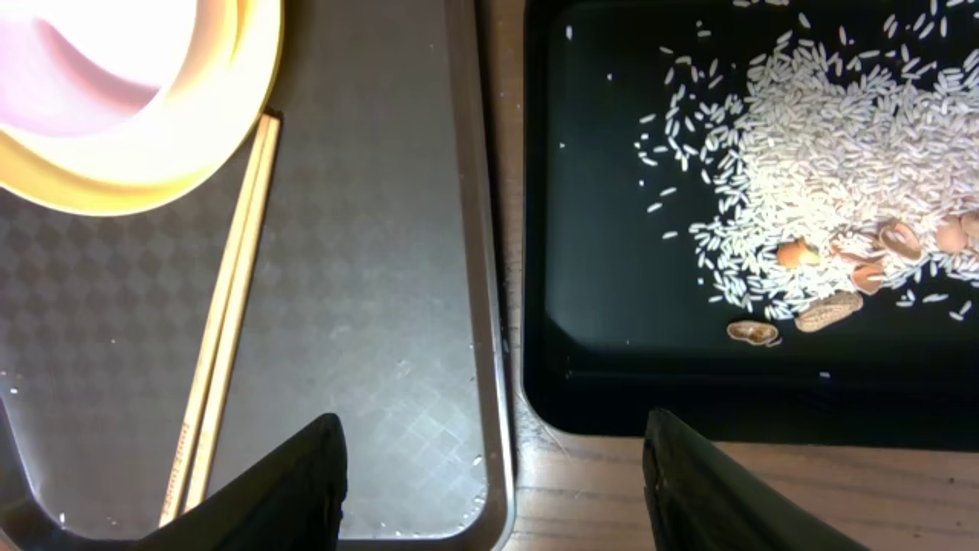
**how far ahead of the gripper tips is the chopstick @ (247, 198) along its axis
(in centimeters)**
About 15.4 cm along the axis.

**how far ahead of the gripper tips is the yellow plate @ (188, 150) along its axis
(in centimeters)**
About 15.7 cm along the axis.

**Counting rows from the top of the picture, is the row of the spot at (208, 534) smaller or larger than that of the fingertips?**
The row number is larger for the spot at (208, 534).

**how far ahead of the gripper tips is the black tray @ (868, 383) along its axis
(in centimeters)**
About 11.7 cm along the axis.

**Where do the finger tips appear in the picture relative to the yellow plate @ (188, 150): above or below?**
The finger tips appear below the yellow plate @ (188, 150) in the picture.

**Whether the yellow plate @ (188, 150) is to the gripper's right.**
No.

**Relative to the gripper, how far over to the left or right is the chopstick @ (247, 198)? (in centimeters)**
I'd say 11.3 cm to the left.

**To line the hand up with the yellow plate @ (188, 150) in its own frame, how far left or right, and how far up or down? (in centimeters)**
In the gripper's frame, pointing the fingers straight at the yellow plate @ (188, 150) calls for a shift of 13.8 cm to the left and 2.8 cm up.

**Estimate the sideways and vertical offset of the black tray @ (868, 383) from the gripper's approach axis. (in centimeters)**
The sideways and vertical offset from the gripper's axis to the black tray @ (868, 383) is 17.8 cm to the right and 7.1 cm down.

